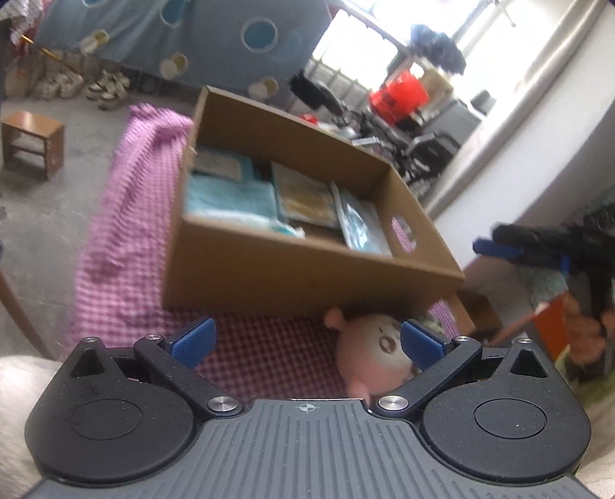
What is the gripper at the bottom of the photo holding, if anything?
Nothing; it appears empty

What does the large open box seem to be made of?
It seems to be made of brown cardboard.

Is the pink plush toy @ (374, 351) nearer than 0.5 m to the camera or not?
yes

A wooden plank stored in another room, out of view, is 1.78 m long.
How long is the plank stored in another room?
1.78 m

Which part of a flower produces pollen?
The anther, part of the stamen

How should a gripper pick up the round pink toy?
Gently, around its body

